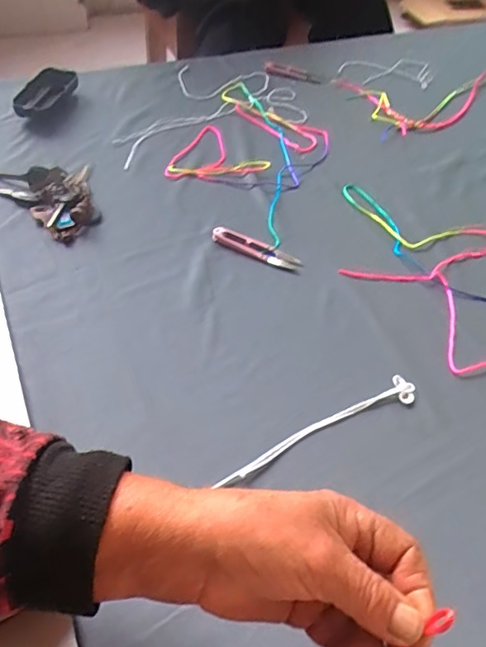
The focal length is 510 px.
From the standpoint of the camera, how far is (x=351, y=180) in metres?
0.66

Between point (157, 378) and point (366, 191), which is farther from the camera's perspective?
point (366, 191)

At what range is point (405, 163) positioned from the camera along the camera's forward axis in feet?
2.27

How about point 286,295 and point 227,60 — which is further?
point 227,60

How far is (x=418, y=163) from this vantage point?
693 mm

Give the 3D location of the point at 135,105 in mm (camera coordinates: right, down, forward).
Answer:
(-159, -323, 752)

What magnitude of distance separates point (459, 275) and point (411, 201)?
127mm

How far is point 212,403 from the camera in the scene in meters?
0.43

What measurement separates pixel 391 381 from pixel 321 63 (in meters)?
0.65

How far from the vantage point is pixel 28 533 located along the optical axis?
237mm

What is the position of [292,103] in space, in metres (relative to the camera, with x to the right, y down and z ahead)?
(0.076, -0.340, 0.786)

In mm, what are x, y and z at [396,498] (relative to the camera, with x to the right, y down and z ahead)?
(119, 136, 394)

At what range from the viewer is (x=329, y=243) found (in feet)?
1.90

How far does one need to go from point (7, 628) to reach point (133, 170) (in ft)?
2.06

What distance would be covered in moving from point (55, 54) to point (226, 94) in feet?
4.92

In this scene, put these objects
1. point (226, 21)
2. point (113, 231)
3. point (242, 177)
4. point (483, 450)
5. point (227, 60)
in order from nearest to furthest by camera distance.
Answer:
point (483, 450) < point (113, 231) < point (242, 177) < point (227, 60) < point (226, 21)

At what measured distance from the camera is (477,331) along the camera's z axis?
0.51m

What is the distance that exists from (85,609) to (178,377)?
211 millimetres

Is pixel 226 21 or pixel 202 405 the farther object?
pixel 226 21

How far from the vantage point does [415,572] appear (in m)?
0.25

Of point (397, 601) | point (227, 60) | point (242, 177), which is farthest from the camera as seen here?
point (227, 60)

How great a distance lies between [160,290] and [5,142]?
0.34 m

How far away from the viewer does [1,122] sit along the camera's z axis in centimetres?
69.7
